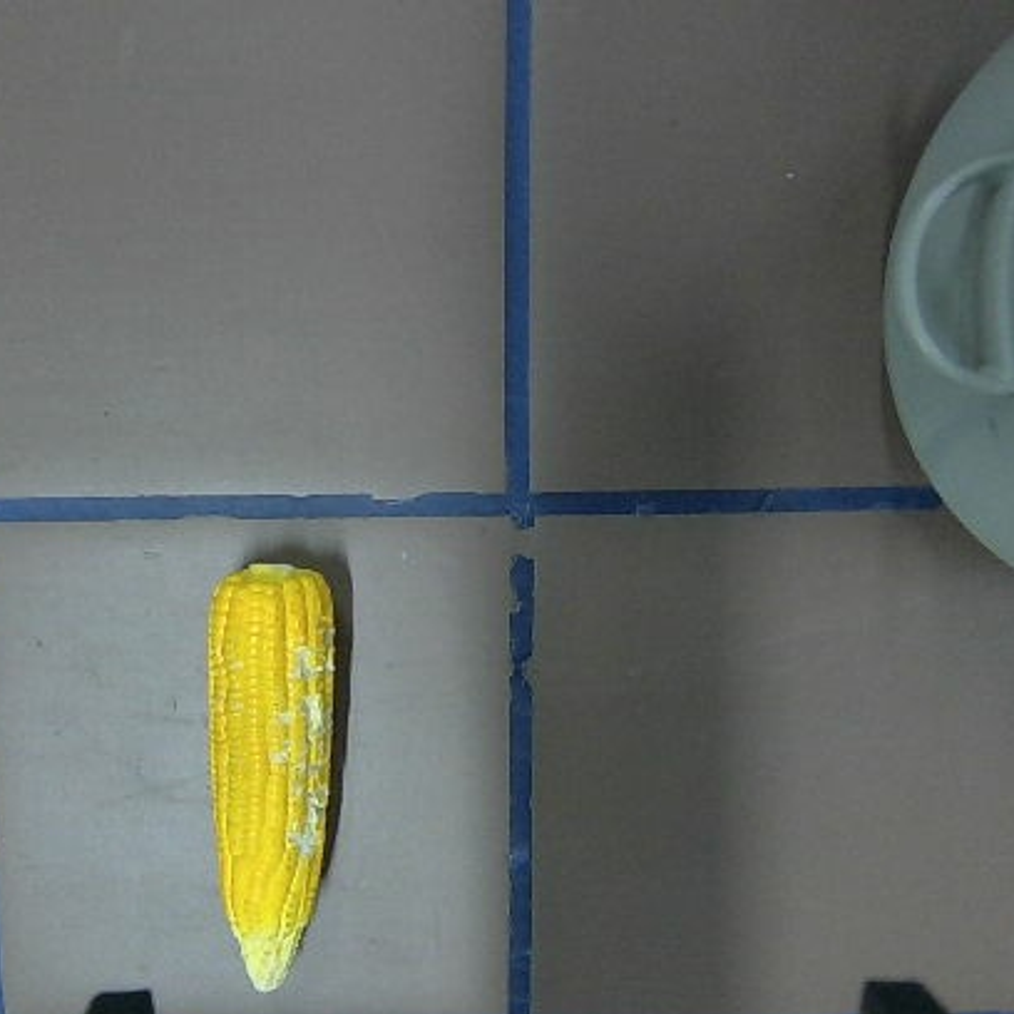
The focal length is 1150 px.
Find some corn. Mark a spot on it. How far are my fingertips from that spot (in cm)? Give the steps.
Where the fingertips would meet: pixel (498, 1013), depth ≈ 16.0 cm
Corn: pixel (272, 774), depth ≈ 45.9 cm
Forward = object depth − fingertip depth = 45.9 − 16.0 = 29.9 cm
Right of the fingertips ≈ -6.8 cm
Down from the fingertips ≈ 1.3 cm
Straight-line distance = √(forward² + right² + down²) = √(29.9² + (-6.8)² + 1.3²) = 30.7 cm
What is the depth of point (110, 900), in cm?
51.8
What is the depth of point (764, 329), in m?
0.473
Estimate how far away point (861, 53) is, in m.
0.455
